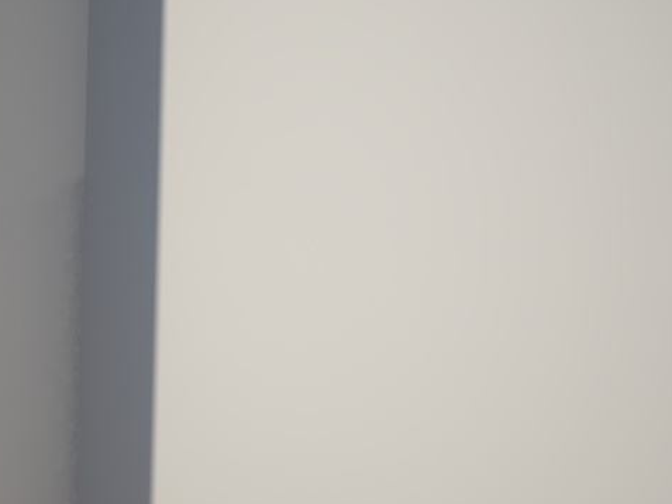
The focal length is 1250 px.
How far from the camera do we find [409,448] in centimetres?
155

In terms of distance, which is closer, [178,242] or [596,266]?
[596,266]

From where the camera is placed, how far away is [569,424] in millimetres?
1455

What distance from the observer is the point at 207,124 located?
1.73 m

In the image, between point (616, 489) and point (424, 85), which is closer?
point (616, 489)

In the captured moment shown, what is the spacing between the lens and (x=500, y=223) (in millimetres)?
1517

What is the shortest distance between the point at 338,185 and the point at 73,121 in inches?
17.1

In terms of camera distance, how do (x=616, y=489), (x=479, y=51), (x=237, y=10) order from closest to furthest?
(x=616, y=489) < (x=479, y=51) < (x=237, y=10)

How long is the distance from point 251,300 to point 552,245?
1.38ft

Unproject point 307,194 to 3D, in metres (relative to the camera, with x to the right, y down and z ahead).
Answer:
(-0.04, -0.07, 1.64)

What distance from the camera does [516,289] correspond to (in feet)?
4.92

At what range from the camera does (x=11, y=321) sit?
5.50 ft

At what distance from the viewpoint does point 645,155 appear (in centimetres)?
144

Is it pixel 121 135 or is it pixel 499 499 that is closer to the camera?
pixel 499 499

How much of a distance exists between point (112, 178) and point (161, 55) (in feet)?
0.62

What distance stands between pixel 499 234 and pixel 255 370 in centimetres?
38

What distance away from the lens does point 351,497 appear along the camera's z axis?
1576 millimetres

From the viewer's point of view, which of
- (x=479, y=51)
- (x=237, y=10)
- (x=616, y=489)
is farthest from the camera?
(x=237, y=10)

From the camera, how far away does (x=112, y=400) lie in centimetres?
176

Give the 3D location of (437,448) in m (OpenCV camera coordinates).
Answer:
(0.12, 0.24, 1.53)

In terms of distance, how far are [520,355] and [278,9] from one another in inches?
22.6

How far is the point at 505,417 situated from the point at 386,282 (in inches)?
9.0

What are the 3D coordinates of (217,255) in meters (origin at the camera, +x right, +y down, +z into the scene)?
(-0.16, 0.01, 1.70)
